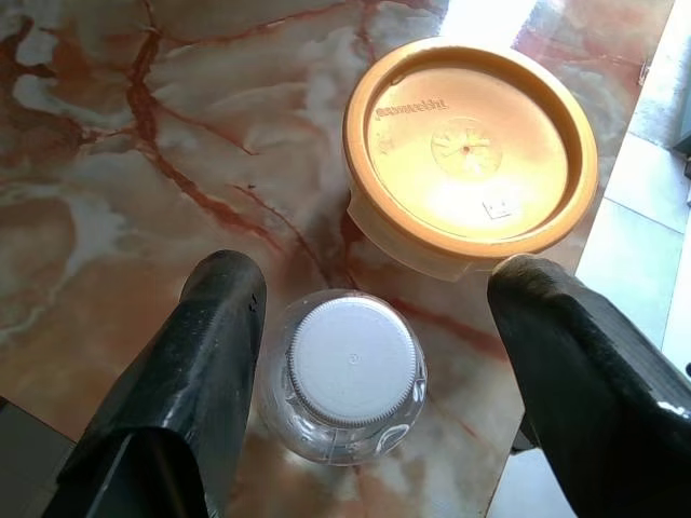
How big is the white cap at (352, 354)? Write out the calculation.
True span ≈ 2.8 cm
Edge pixels: (352, 296), (352, 425)
Apparent span = 425 − 296 = 129 px
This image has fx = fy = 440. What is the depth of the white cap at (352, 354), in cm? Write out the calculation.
Distance from the camera = focal length × true span / apparent span = 440 × 2.8 / 129 = 9.6 cm
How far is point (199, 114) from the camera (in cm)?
26.5
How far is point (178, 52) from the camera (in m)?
0.278
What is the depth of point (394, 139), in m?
0.208
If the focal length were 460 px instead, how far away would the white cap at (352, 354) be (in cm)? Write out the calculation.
Distance from the camera = focal length × true span / apparent span = 460 × 2.8 / 129 = 10.0 cm
